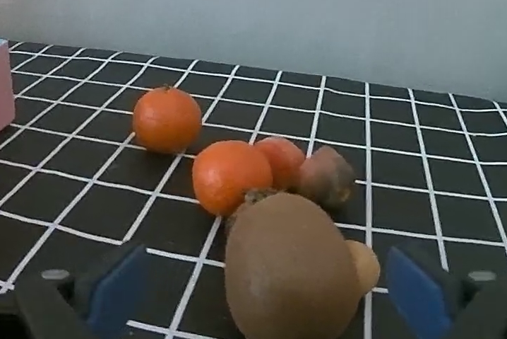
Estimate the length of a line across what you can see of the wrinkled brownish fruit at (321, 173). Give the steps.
True span ≈ 3.0 cm
Edge pixels: (303, 163), (352, 192)
Span in pixels = √((352 − 303)² + (192 − 163)²) = 57 px
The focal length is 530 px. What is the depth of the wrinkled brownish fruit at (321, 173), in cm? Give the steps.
Depth = focal length × true span / span in pixels = 530 × 3.0 / 57 = 27.9 cm
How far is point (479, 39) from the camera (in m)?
0.446
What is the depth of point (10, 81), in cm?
32.0
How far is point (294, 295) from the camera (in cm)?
16.8
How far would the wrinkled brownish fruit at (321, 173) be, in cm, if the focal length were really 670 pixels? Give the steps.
Depth = focal length × true span / span in pixels = 670 × 3.0 / 57 = 35.3 cm
